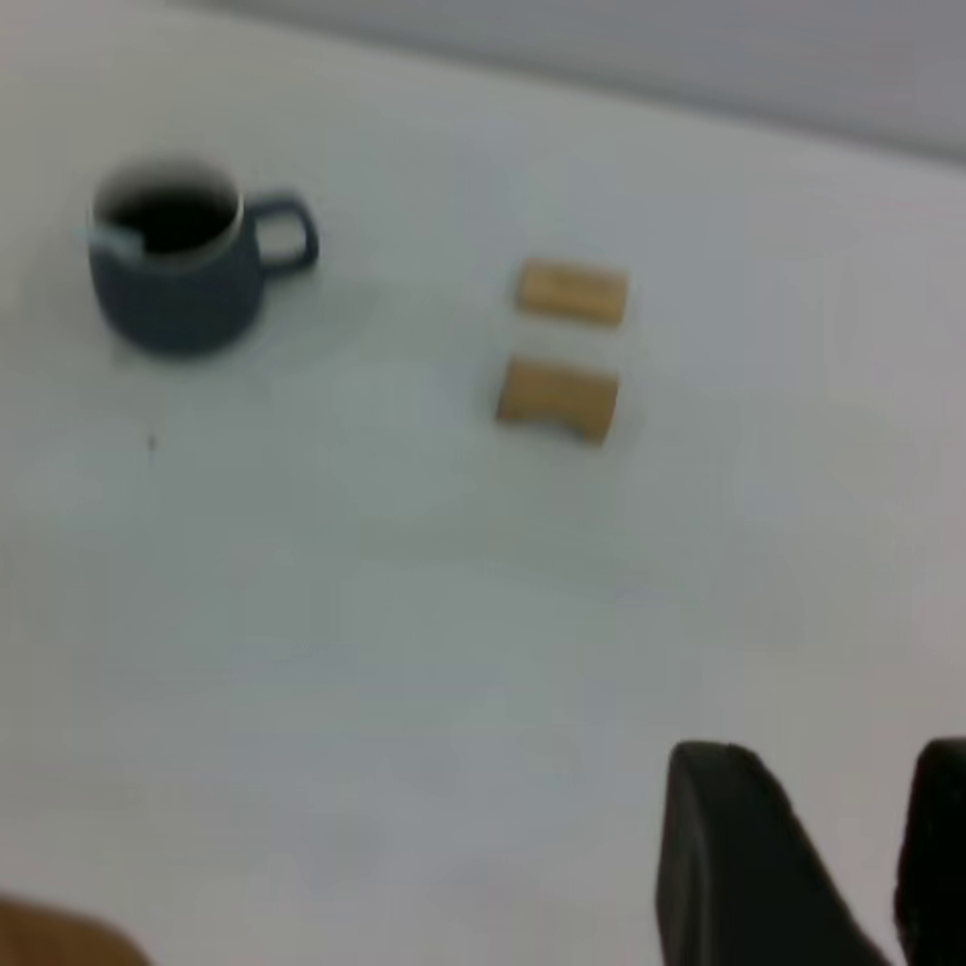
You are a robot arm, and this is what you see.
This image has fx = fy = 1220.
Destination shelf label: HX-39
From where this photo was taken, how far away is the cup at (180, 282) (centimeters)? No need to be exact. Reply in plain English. The camera sees the cup at (180, 282) at a depth of 62 centimeters.
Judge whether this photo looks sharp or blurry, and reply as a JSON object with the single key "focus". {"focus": "blurry"}
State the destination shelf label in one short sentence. The destination shelf label is HX-39.
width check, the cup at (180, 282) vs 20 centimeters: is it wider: no
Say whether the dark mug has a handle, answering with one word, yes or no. Yes
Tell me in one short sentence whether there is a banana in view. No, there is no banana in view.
